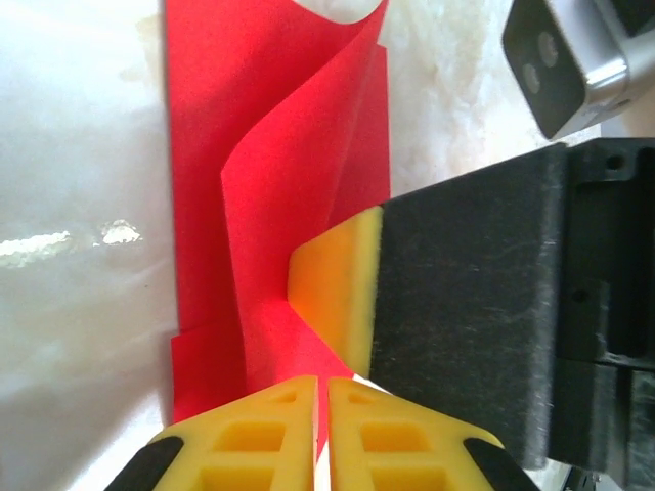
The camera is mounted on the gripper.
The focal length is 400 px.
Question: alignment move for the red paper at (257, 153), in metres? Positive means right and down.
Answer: (-0.019, -0.046)

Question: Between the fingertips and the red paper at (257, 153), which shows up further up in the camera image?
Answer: the red paper at (257, 153)

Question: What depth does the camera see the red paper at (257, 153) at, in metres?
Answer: 0.115

